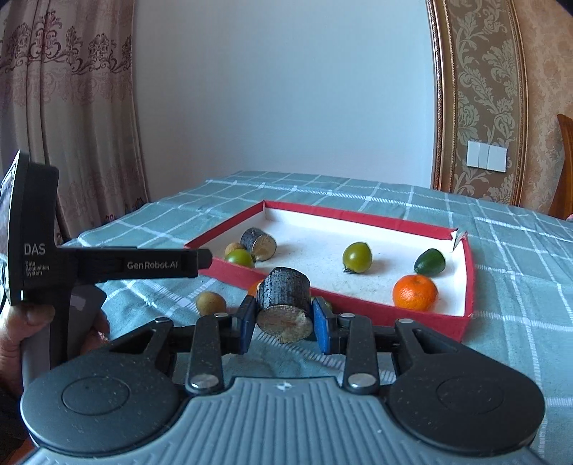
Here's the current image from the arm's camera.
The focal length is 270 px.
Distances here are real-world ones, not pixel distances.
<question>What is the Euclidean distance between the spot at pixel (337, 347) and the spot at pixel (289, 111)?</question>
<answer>approximately 0.939 m</answer>
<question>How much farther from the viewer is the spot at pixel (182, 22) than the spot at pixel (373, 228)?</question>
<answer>approximately 0.430 m</answer>
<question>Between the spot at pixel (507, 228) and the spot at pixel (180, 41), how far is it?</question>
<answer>approximately 1.281 m</answer>
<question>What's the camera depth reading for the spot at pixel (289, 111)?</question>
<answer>approximately 0.888 m</answer>
